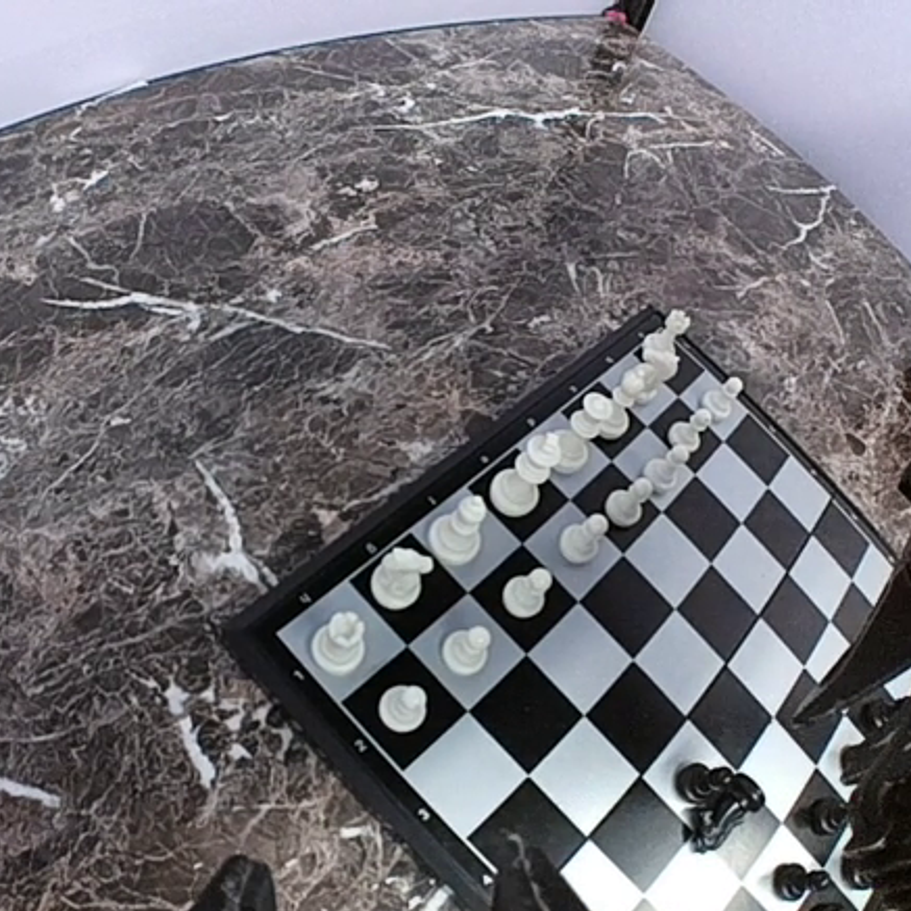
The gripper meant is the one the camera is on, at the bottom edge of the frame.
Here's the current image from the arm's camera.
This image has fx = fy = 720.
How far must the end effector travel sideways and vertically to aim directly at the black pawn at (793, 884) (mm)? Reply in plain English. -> 161 millimetres to the right and 135 millimetres down, then it's aligned.
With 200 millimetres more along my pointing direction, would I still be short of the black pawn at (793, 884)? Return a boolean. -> false
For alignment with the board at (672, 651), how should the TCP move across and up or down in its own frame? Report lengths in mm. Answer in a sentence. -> To line the gripper up with the board at (672, 651) in its own frame, it should move 117 millimetres to the right and 74 millimetres down.
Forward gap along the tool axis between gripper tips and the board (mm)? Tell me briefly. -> 155 millimetres forward.
